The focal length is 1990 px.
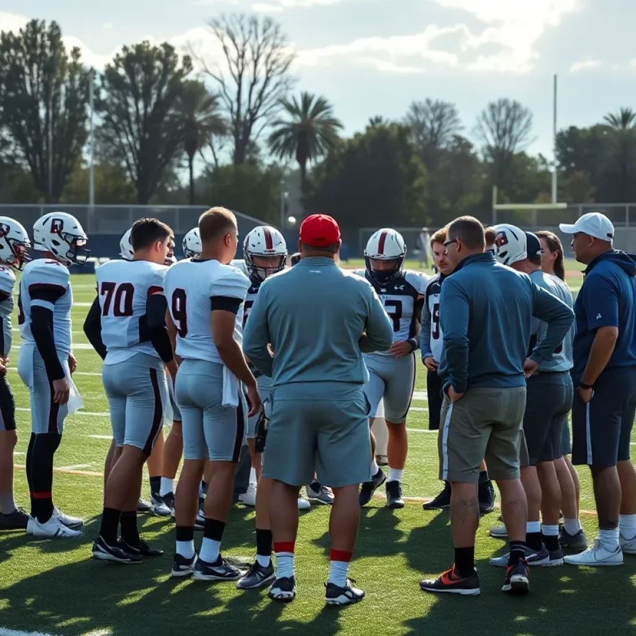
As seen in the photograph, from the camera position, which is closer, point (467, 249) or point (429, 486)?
point (467, 249)

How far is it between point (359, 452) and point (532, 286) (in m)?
1.41

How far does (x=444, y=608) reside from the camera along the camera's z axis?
33.1 ft

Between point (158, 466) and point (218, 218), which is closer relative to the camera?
point (218, 218)

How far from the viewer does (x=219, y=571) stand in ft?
36.3

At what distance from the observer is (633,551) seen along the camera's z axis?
1209cm

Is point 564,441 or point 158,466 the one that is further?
point 158,466

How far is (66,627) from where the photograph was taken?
31.6 ft

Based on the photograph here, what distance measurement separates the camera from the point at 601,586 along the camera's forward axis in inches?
425

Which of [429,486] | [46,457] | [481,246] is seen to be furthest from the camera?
[429,486]

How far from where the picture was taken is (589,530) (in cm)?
1312

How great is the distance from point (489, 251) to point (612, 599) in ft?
6.38

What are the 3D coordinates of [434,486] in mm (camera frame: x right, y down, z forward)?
(923, 1336, 15766)

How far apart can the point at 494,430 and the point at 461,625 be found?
4.52 ft

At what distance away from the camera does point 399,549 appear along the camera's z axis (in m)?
12.4

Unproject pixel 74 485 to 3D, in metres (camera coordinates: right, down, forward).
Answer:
(-1.92, 1.32, 15.69)

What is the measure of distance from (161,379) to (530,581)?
8.88ft

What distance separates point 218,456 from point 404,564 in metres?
1.40

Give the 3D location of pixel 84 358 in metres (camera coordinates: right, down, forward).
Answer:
(-3.60, 0.63, 30.59)

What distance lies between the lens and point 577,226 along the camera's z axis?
1197 cm

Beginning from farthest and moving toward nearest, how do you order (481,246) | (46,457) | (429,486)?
(429,486)
(46,457)
(481,246)

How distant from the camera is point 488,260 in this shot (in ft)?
34.7

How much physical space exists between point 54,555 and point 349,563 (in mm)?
2047
